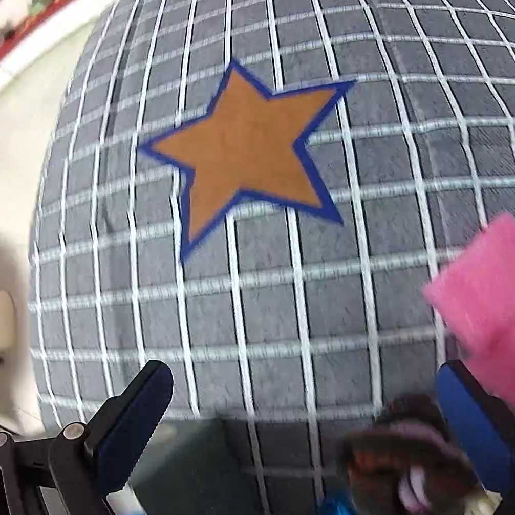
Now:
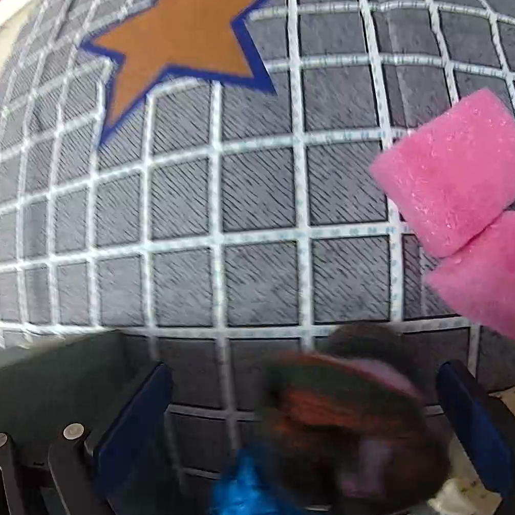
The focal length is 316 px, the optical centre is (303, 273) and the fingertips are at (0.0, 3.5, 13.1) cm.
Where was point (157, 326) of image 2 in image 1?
[255, 413]
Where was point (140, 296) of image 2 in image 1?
[239, 390]
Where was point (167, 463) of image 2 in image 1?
[260, 512]
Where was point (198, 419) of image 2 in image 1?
[290, 478]
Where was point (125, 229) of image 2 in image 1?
[220, 334]
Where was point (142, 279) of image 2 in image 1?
[240, 377]
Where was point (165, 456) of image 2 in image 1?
[258, 507]
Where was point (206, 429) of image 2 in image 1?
[296, 485]
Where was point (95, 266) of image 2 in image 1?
[192, 364]
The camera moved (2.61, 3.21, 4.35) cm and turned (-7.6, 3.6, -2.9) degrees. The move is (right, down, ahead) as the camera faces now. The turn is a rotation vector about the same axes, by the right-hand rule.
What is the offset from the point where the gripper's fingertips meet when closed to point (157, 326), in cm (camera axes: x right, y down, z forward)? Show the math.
In image 1: (255, 413)
Lens distortion: too large to triangulate
Depth ≈ 13.6 cm
Right of the camera ≈ -6.9 cm
Down from the camera ≈ 2.5 cm
From the fingertips = (right, down, depth) − fingertips = (-6.9, 2.5, 13.6) − (0.0, 3.5, 13.1) = (-6.9, -1.0, 0.5) cm
Between the fingers? no
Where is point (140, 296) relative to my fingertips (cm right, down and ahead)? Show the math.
In image 1: (239, 390)
Lens distortion: too large to triangulate
Depth ≈ 13.6 cm
Right of the camera ≈ -7.8 cm
Down from the camera ≈ 1.1 cm
From the fingertips = (right, down, depth) − fingertips = (-7.8, 1.1, 13.6) − (0.0, 3.5, 13.1) = (-7.8, -2.4, 0.5) cm
Between the fingers? no
